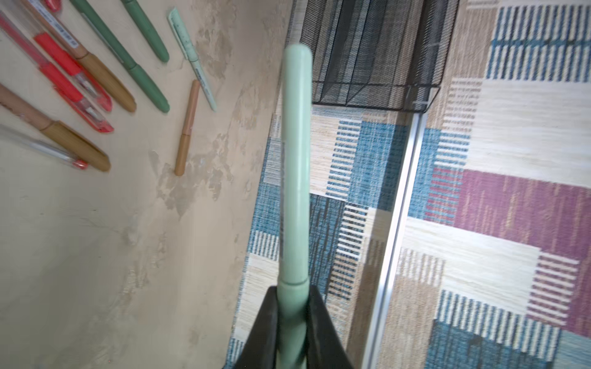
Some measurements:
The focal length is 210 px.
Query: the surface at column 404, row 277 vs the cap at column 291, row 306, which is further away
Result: surface at column 404, row 277
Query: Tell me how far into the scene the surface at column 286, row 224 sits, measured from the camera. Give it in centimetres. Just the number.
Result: 7.6
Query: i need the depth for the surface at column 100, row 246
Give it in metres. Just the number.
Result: 0.239
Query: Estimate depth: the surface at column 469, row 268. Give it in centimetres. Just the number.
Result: 48.1
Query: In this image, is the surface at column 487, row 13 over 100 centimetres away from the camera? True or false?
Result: false
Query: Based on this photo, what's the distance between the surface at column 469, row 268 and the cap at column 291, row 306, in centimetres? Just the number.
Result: 59.3
